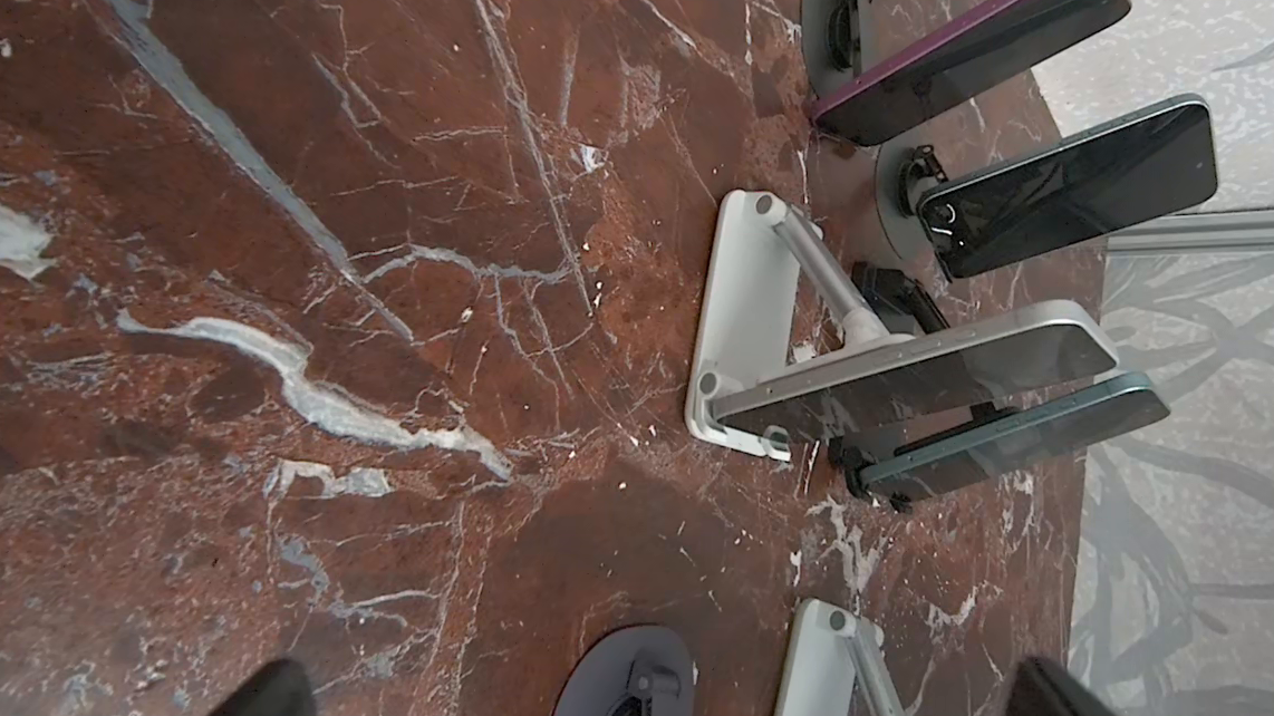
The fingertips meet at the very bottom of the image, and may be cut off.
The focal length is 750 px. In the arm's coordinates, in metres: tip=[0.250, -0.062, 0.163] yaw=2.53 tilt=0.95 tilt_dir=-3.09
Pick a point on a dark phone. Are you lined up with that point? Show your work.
Dark phone: pixel (1129, 168)
Where the gripper would land if lowered straight down: (216, 510)
Gap right in the image ~ 0.395 m
Gap up in the image ~ 0.121 m
Image right, in the arm's axes = (cos(yaw), sin(yaw)) = (cos(2.53), sin(2.53)) = (-0.819, 0.574)
Image up, in the arm's axes = (-sin(yaw), cos(yaw)) = (-0.574, -0.819)
Move = gap right * image right + gap up * image up = 0.395 * (-0.819, 0.574) + 0.121 * (-0.574, -0.819) = (-0.393, 0.128) m
Goal = tip + move = (0.250, -0.062) + (-0.393, 0.128) = (-0.143, 0.066) m
Distance to move = sqrt((-0.393)**2 + 0.128**2) = 0.413 m
Lined up (within 0.02 m)? 0.413 >= 0.02, so no
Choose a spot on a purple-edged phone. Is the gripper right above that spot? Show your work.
Purple-edged phone: pixel (1070, 1)
Where the gripper would land if lowered straight down: (216, 510)
Gap right in the image ~ 0.299 m
Gap up in the image ~ 0.179 m
Image right, in the arm's axes = (cos(yaw), sin(yaw)) = (cos(2.53), sin(2.53)) = (-0.819, 0.574)
Image up, in the arm's axes = (-sin(yaw), cos(yaw)) = (-0.574, -0.819)
Move = gap right * image right + gap up * image up = 0.299 * (-0.819, 0.574) + 0.179 * (-0.574, -0.819) = (-0.348, 0.025) m
Goal = tip + move = (0.250, -0.062) + (-0.348, 0.025) = (-0.098, -0.037) m
Distance to move = sqrt((-0.348)**2 + 0.025**2) = 0.349 m
Lined up (within 0.02 m)? 0.349 >= 0.02, so no
